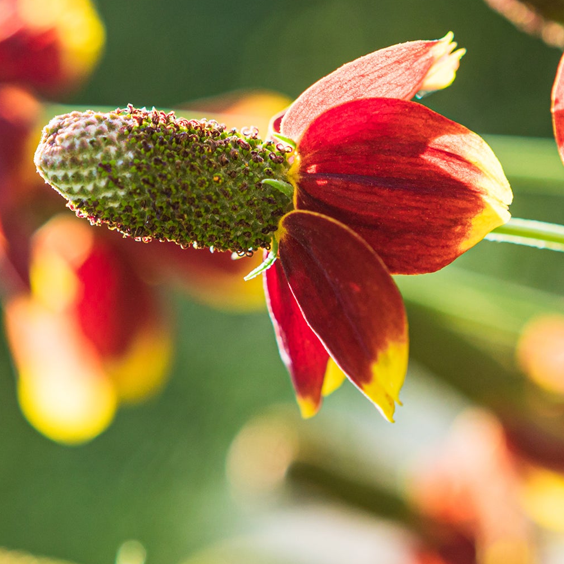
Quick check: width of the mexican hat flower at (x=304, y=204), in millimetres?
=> 33
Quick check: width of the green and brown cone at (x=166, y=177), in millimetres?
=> 12
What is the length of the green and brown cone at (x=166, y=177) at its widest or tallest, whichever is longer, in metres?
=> 0.026
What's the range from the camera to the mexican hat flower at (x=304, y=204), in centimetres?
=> 16.2
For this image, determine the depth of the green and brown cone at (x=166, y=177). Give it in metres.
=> 0.157
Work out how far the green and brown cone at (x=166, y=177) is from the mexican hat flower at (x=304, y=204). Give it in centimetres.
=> 1.4
